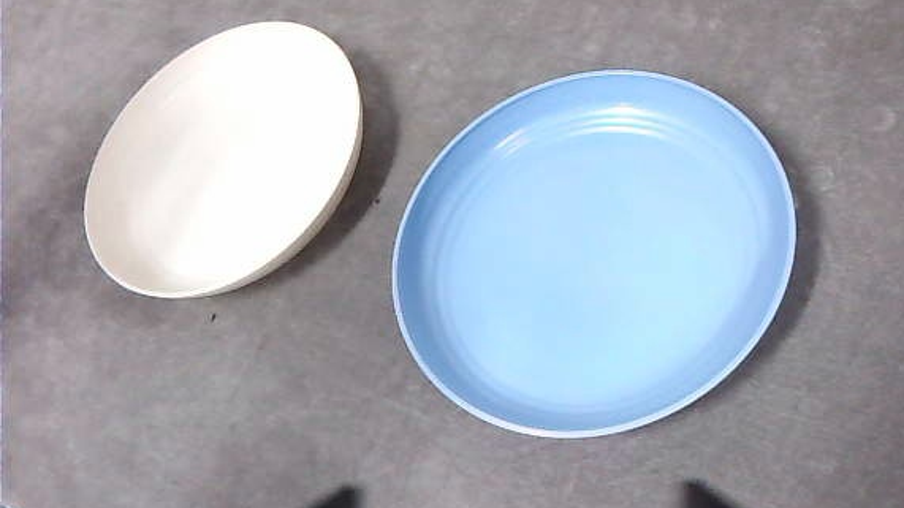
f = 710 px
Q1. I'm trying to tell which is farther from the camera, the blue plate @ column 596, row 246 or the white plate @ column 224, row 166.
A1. white plate

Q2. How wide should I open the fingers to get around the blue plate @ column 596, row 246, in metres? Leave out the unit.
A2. 0.196

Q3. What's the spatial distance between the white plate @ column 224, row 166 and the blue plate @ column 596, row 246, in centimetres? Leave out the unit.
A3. 26.2

